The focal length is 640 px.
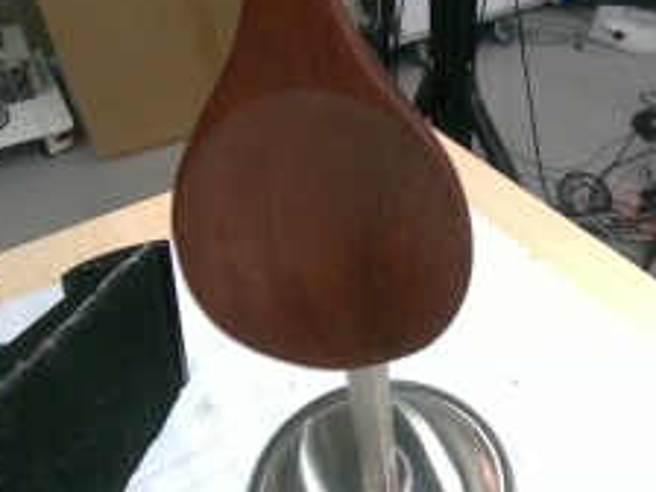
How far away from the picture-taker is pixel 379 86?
130 mm

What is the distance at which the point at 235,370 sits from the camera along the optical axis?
1.427 feet

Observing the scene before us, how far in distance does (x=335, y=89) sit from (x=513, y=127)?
1.871 metres

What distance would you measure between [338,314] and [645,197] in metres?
1.566

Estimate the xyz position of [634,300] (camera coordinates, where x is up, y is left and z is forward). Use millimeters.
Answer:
(-40, -225, 443)

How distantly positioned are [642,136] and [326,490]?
174.1 centimetres

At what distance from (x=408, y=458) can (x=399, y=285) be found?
0.745 ft

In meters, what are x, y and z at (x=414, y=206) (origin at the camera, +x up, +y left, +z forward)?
(0.009, -0.021, 0.148)

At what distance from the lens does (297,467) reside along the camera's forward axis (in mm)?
369

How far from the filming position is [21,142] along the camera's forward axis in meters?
1.882

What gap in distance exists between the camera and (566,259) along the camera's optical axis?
0.487 m

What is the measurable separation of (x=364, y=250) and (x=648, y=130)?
1891 millimetres

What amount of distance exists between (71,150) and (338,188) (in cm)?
198.7

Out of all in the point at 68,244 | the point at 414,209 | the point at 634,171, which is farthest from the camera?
the point at 634,171

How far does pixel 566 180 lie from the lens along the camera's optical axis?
158.4 cm

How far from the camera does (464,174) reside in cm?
60.1

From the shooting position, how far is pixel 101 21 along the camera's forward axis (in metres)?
1.703

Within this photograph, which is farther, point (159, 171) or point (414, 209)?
point (159, 171)

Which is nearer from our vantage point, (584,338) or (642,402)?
(642,402)

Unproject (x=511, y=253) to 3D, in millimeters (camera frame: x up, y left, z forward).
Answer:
(-6, -145, 490)

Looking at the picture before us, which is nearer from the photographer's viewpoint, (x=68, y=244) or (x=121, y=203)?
(x=68, y=244)

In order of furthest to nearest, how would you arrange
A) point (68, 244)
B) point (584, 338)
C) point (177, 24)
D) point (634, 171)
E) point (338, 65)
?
point (177, 24) > point (634, 171) > point (68, 244) > point (584, 338) > point (338, 65)

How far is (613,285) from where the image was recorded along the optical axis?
1.508 feet
